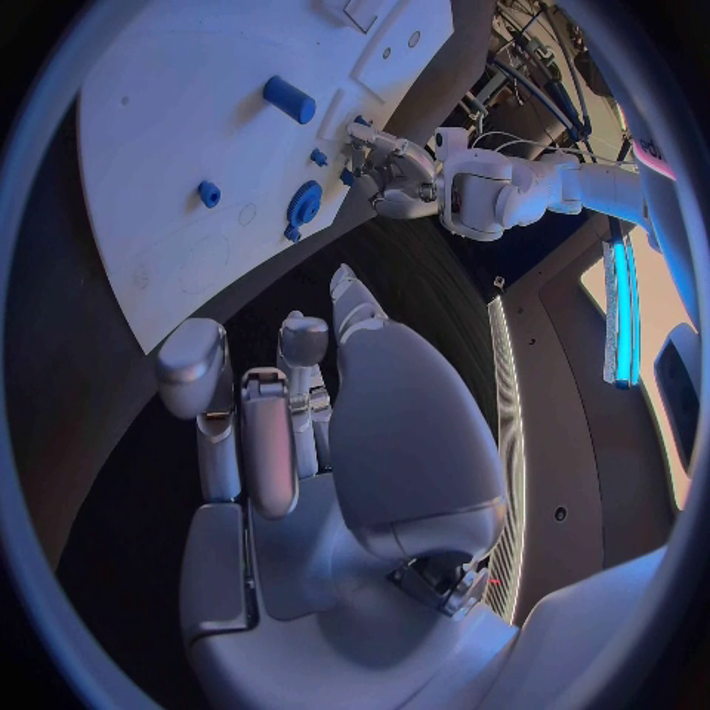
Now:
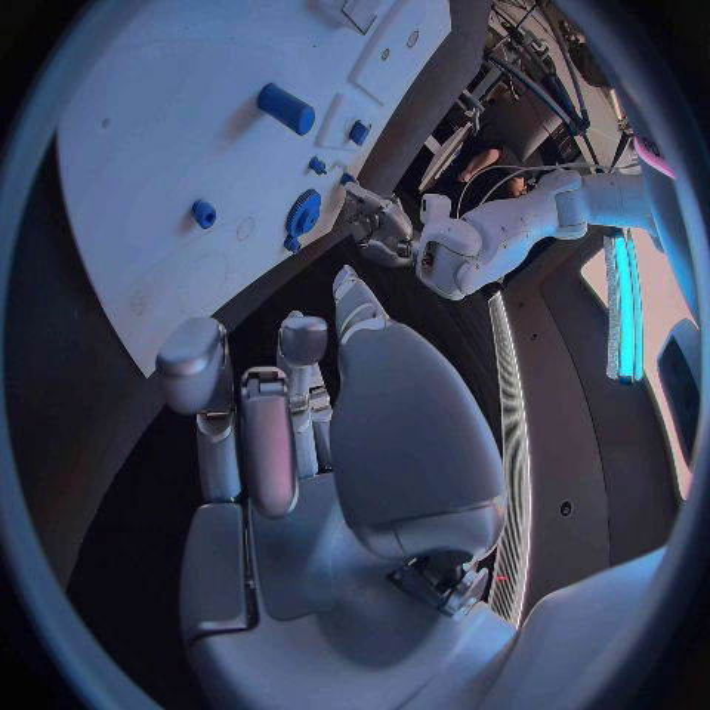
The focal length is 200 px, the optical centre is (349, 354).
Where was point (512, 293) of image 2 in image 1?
[511, 298]
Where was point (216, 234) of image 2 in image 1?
[219, 216]
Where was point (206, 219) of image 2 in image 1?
[211, 199]
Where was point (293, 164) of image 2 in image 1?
[295, 155]
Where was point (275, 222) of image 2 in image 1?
[276, 211]
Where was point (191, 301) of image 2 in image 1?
[192, 280]
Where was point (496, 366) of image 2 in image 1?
[494, 370]
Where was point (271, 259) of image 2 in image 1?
[272, 247]
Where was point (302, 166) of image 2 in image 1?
[304, 157]
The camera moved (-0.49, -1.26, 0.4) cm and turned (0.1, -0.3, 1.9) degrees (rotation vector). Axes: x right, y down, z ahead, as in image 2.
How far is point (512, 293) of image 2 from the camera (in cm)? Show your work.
Same point in image 1: (511, 298)
Lens distortion: too large to triangulate
Depth: about 226.4 cm
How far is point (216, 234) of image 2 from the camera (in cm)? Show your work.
Same point in image 1: (219, 216)
Lens distortion: too large to triangulate
Depth: about 14.2 cm
